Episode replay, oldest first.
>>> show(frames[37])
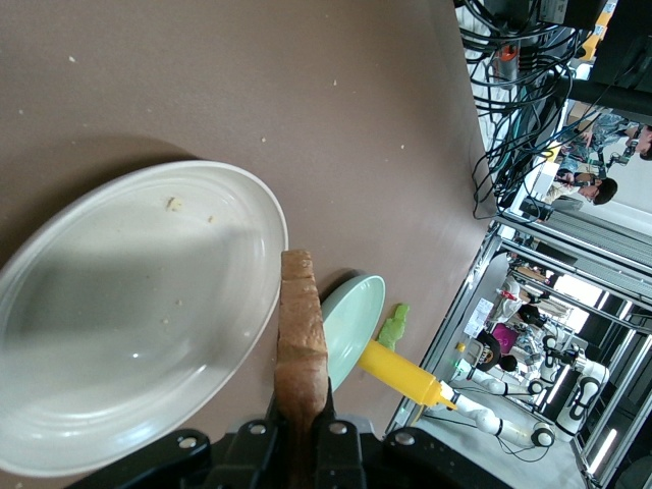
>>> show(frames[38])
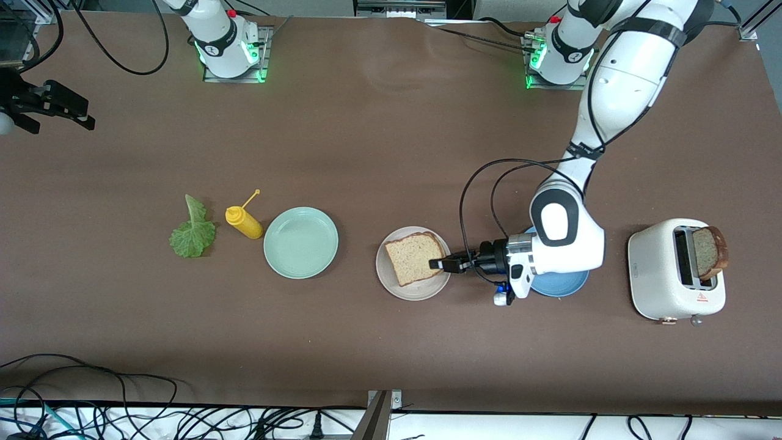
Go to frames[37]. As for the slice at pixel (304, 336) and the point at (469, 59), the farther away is the point at (469, 59).
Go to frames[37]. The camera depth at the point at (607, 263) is 128.0 centimetres.
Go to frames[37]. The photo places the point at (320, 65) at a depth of 29.1 centimetres.
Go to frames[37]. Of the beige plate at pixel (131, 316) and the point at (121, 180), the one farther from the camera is the beige plate at pixel (131, 316).
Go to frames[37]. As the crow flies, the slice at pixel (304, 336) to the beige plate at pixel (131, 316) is 13.6 centimetres.
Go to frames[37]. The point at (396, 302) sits 77.6 centimetres from the camera.
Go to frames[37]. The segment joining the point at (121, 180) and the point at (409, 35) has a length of 31.5 centimetres.
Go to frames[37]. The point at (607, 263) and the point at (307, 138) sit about 134.5 centimetres from each other.
